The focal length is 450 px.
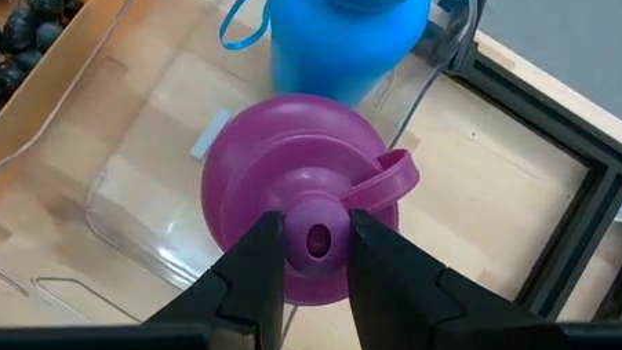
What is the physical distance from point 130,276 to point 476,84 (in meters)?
0.281

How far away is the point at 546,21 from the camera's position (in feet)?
4.180

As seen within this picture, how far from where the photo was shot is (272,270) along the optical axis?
2.96 inches

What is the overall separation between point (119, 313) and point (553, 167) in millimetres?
330

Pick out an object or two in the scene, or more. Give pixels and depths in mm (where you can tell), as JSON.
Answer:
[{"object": "purple bottle", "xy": [304, 211], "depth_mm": 105}, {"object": "clear bin", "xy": [50, 239]}]

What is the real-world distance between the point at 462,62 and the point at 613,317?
0.203 m

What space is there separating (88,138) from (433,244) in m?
0.260

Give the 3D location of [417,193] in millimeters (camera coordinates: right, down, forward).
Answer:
(76, 13, 332)

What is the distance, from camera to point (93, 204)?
0.310 m

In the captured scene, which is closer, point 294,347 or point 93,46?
point 93,46

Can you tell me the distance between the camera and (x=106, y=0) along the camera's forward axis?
0.270 m

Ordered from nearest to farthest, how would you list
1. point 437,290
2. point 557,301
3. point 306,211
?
1. point 437,290
2. point 306,211
3. point 557,301

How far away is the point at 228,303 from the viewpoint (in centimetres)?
6.3

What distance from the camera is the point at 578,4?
4.227 feet

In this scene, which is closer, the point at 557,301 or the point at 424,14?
the point at 424,14

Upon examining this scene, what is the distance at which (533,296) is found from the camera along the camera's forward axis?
317mm

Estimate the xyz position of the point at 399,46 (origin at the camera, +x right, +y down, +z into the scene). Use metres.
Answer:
(0.038, -0.056, 0.196)

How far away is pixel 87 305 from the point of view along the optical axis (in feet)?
1.000
